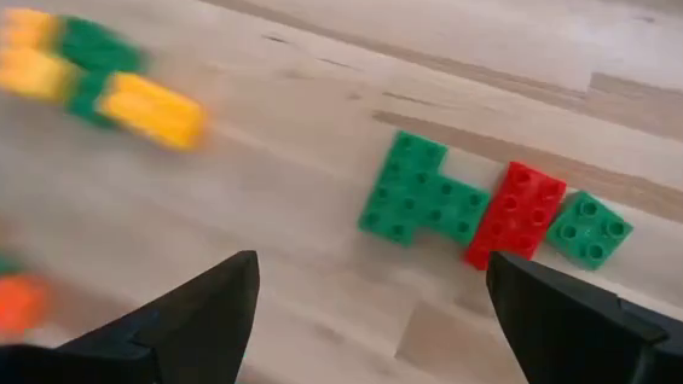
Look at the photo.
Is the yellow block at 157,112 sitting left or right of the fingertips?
Left.
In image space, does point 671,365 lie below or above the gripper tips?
Below.
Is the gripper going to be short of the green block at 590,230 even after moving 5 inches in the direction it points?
No.
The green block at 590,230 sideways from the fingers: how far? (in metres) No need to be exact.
Right 0.13 metres.
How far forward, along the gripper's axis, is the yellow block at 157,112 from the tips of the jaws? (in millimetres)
About 175 millimetres.
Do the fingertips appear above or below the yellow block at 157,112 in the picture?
Below.
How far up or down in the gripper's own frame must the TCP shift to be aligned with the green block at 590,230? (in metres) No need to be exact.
Down 0.04 metres.
